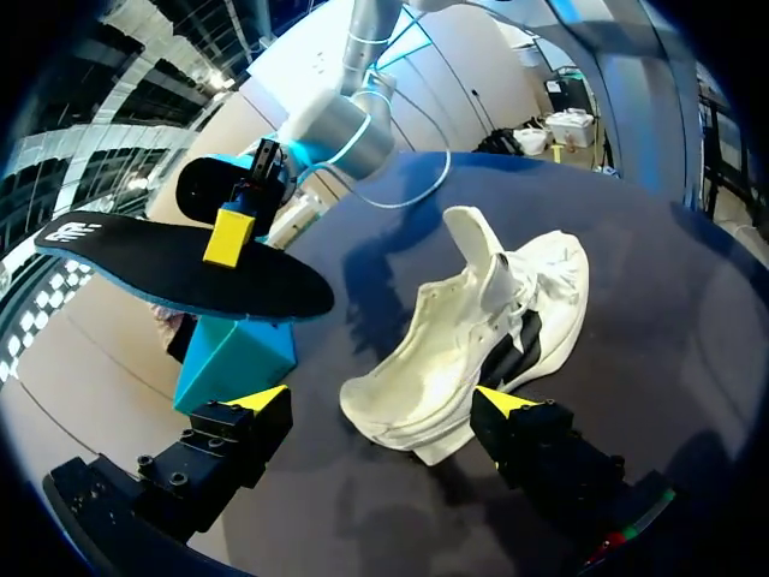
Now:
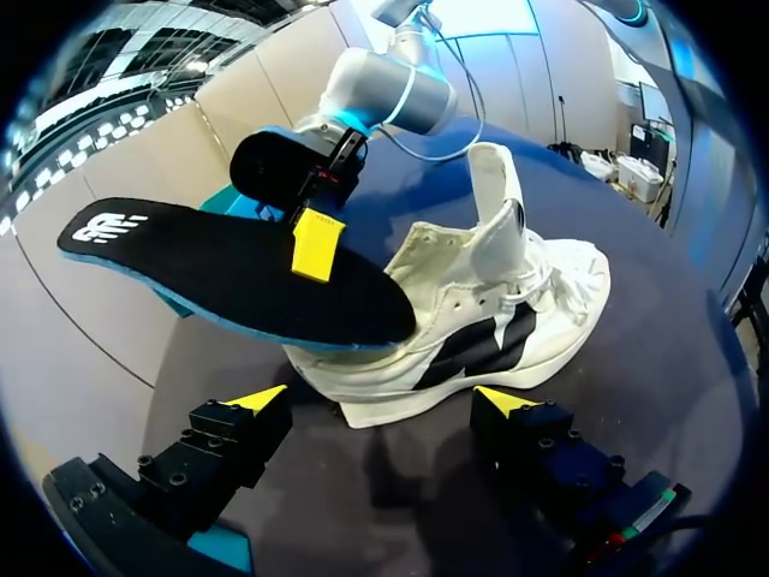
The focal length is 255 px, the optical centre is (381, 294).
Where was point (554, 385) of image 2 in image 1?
[575, 357]
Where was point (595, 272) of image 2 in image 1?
[570, 256]
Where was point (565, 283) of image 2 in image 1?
[550, 278]
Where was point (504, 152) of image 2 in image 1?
[474, 212]
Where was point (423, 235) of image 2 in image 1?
[430, 294]
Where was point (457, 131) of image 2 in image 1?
[402, 169]
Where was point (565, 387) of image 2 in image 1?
[585, 354]
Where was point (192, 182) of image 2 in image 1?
hidden
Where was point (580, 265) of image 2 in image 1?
[557, 257]
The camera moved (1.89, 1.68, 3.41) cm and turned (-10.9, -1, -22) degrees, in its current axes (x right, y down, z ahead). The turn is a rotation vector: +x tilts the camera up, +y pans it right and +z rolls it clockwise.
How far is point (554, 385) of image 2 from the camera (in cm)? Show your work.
In image 1: (575, 357)
Lens distortion: too large to triangulate
Estimated depth ≈ 16.7 cm
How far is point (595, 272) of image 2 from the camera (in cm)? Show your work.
In image 1: (570, 256)
Lens distortion: too large to triangulate
Estimated depth ≈ 15.3 cm
